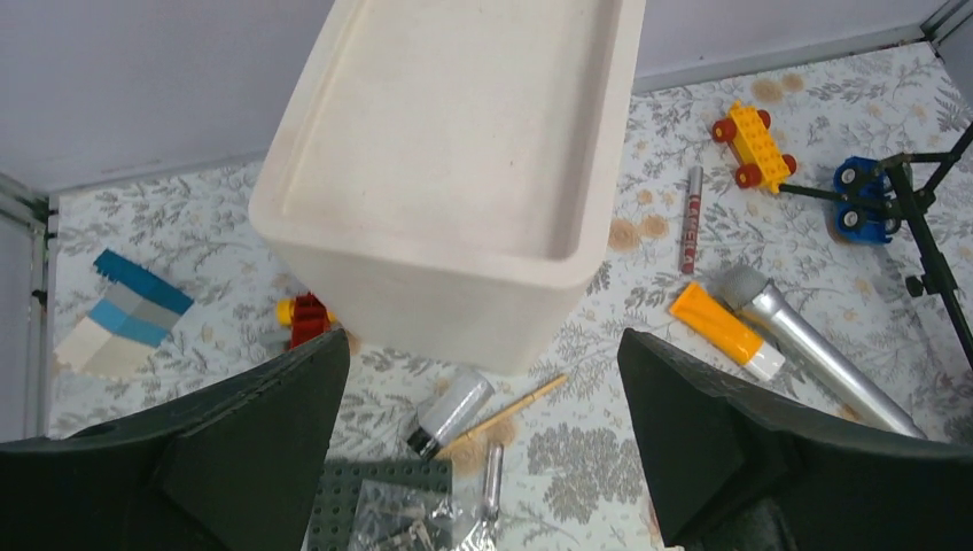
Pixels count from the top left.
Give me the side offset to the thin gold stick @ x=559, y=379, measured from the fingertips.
right: 0.072 meters
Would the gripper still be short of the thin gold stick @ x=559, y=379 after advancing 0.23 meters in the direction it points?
no
